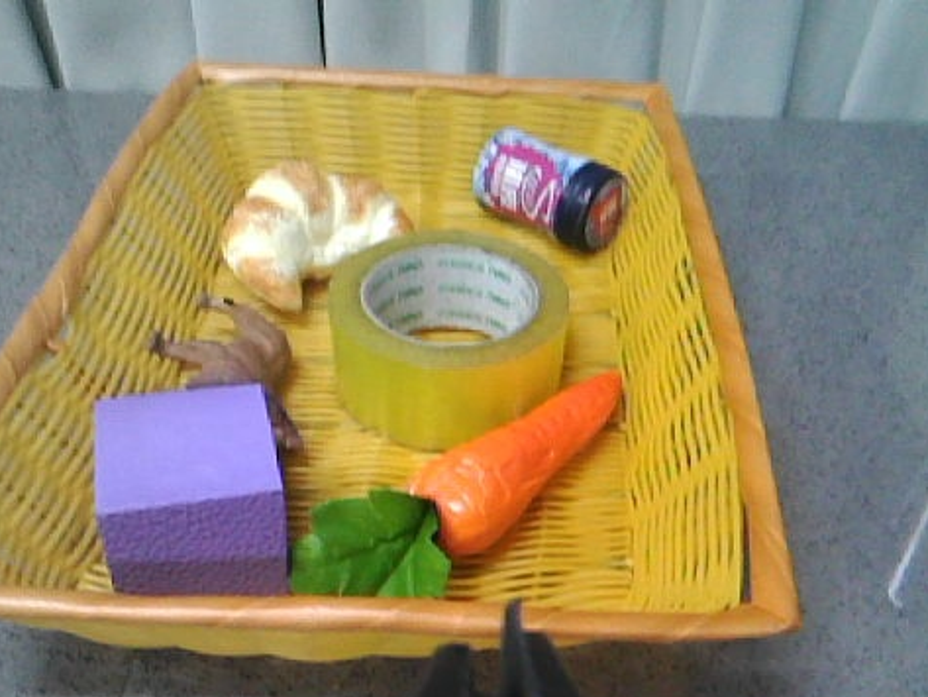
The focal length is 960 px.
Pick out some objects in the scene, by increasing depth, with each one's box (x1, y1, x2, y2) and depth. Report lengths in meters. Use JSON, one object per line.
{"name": "purple box", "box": [94, 385, 288, 595], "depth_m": 0.321}
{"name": "orange carrot", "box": [408, 371, 622, 558], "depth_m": 0.363}
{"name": "brown toy animal", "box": [149, 295, 304, 452], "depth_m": 0.439}
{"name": "croissant", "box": [222, 161, 412, 310], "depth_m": 0.491}
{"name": "yellow tape roll", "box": [330, 232, 569, 450], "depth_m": 0.495}
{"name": "purple can", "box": [473, 128, 628, 251], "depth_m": 0.517}

